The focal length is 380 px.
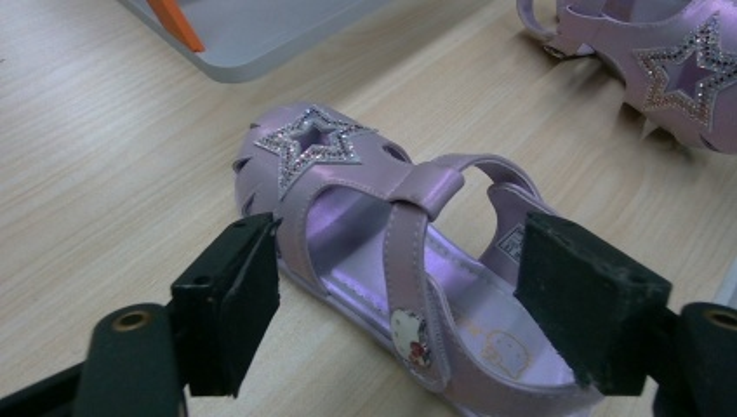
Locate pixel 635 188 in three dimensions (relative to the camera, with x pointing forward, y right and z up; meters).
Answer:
(0.194, 0.139, 0.011)

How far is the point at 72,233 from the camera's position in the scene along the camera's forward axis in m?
0.173

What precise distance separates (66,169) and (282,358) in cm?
15.4

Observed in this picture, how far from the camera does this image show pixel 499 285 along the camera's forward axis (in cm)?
15.6

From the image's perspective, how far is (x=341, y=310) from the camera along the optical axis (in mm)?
149

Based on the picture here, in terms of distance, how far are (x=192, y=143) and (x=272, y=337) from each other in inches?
4.67

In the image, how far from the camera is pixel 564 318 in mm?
81

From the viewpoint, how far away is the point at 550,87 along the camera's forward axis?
239 millimetres

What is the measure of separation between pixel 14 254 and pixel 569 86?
1.018 feet

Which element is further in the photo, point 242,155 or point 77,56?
point 77,56

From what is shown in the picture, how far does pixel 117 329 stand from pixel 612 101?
271mm

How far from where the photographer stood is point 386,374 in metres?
0.142

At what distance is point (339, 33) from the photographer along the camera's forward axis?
266 mm

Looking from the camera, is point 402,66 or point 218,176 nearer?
point 218,176

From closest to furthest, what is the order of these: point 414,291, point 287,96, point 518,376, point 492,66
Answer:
point 414,291 < point 518,376 < point 287,96 < point 492,66

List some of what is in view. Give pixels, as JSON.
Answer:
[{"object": "sandal", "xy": [381, 252]}]

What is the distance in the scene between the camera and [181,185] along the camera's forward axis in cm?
18.9

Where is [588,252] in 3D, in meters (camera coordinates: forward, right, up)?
(0.074, 0.044, -0.009)
